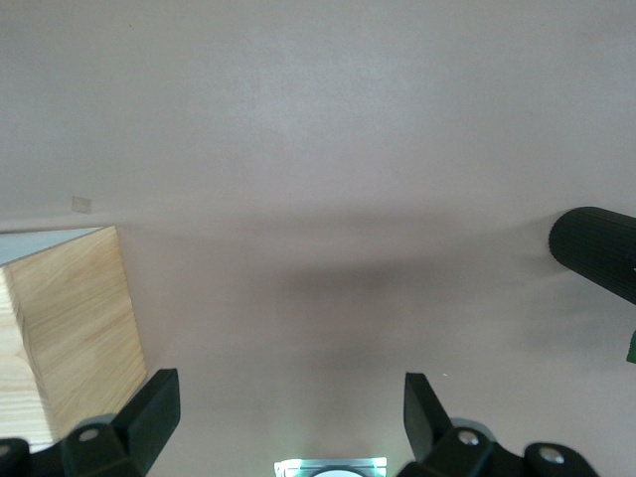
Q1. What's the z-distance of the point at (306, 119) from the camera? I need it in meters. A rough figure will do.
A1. Estimated at 0.52 m.

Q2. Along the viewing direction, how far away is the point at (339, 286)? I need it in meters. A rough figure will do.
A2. Its depth is about 0.58 m.

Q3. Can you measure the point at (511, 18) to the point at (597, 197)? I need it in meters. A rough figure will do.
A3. My estimate is 0.27 m.

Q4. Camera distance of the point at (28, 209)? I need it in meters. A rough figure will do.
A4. It's roughly 0.56 m from the lens.

